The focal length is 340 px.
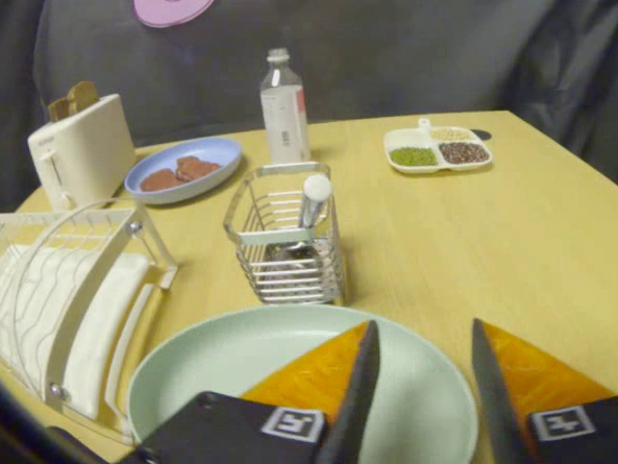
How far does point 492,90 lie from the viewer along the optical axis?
672 mm

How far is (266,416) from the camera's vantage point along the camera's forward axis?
83mm

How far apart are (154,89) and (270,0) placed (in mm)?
396

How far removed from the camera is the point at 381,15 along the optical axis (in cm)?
61.9

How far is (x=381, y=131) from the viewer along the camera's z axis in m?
0.631

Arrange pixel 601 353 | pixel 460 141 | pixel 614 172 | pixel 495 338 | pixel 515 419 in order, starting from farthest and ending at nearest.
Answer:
pixel 614 172 > pixel 460 141 > pixel 601 353 > pixel 495 338 > pixel 515 419

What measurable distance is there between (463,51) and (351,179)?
0.509 metres

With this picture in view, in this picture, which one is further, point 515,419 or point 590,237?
point 590,237

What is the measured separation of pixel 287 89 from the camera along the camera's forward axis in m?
0.463

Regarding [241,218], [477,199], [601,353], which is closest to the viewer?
[601,353]

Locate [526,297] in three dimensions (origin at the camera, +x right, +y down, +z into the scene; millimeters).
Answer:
(188, 75, 257)

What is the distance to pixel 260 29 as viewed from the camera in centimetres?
67.2

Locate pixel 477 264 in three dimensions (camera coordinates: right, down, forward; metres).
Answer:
(0.163, 0.040, 0.307)

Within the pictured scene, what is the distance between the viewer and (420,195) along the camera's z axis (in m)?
0.430

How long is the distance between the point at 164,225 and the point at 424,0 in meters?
0.747

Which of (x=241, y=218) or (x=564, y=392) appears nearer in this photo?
(x=564, y=392)

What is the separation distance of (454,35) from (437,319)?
739mm

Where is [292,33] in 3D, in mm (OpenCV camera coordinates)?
(-80, -509, 674)

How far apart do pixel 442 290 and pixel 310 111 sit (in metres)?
0.655

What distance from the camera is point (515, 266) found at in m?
0.292

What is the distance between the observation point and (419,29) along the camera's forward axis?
627 mm

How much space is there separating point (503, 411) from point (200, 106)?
3.019ft

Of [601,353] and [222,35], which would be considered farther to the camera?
[222,35]
